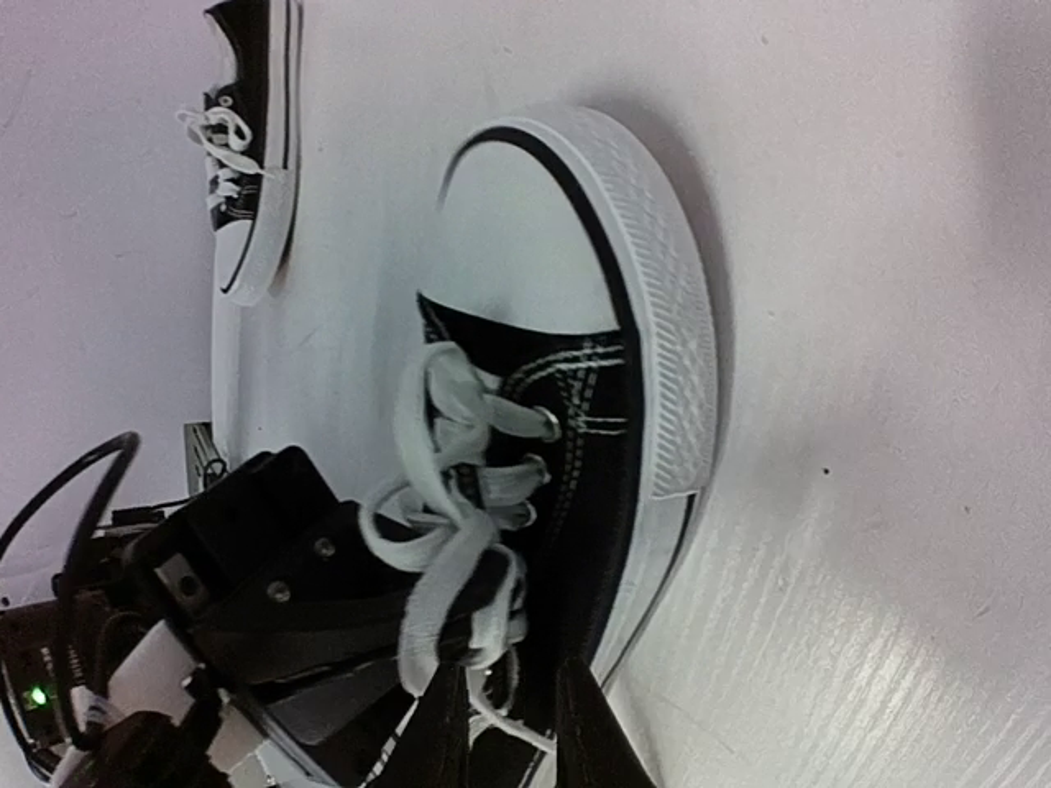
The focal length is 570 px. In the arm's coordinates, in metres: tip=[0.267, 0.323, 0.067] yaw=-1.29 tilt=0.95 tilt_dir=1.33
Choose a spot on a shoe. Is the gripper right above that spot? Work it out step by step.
Shoe: at (247, 130)
Going straight down, the gripper lands at: (712, 586)
Offset right in the picture ~ -0.309 m
Offset up in the picture ~ 0.224 m
Picture right, in the arm's axes = (cos(yaw), sin(yaw)) = (cos(-1.29), sin(-1.29)) = (0.277, -0.961)
Picture up, in the arm's axes = (-sin(yaw), cos(yaw)) = (0.961, 0.277)
Move = offset right * picture right + offset up * picture up = -0.309 * (0.277, -0.961) + 0.224 * (0.961, 0.277) = (0.130, 0.359) m
New position = tip + move = (0.267, 0.323) + (0.130, 0.359) = (0.397, 0.682) m
Distance to move = sqrt(0.130**2 + 0.359**2) = 0.382 m
Lined up (within 0.02 m)? 0.382 >= 0.02, so no
